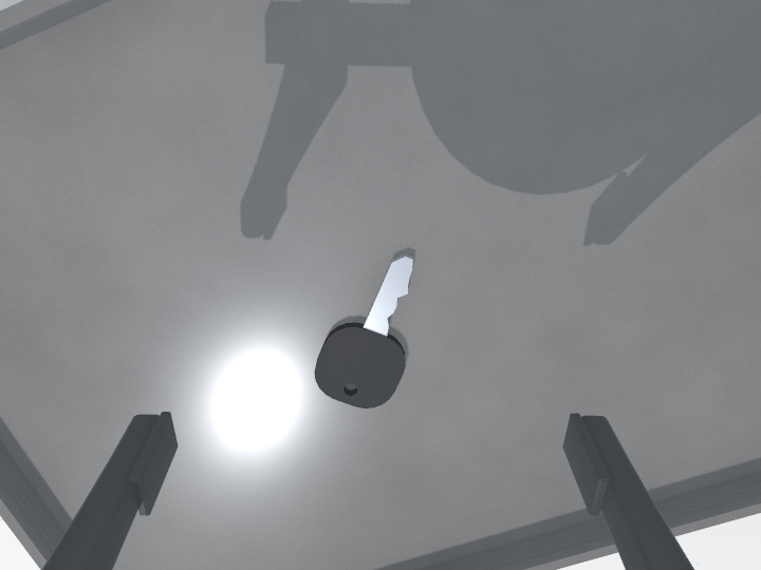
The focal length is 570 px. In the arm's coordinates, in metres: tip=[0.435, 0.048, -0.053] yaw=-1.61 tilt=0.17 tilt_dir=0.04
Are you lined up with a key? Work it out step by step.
Key: at (367, 348)
Where the gripper would land: (374, 336)
Offset right in the picture ≈ -0.003 m
Offset up in the picture ≈ -0.004 m
Picture right, in the arm's axes = (cos(yaw), sin(yaw)) = (cos(-1.61), sin(-1.61)) = (-0.039, -0.999)
Picture up, in the arm's axes = (-sin(yaw), cos(yaw)) = (0.999, -0.039)
Move = offset right × picture right + offset up × picture up = -0.003 × (-0.039, -0.999) + (-0.004) × (0.999, -0.039) = (-0.004, 0.003) m
New position = tip + move = (0.435, 0.048) + (-0.004, 0.003) = (0.431, 0.051) m
Length of the move = √((-0.004)² + 0.003²) = 0.005 m
Lined up (within 0.02 m)? 0.005 < 0.02, so yes
